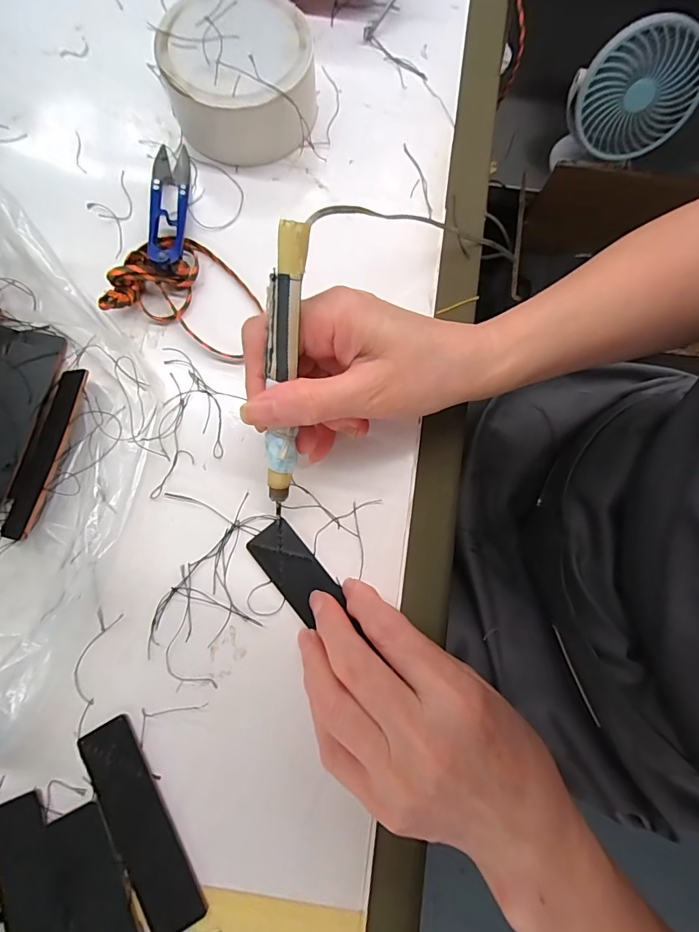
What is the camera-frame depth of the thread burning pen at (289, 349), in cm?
19.8
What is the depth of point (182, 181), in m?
0.25
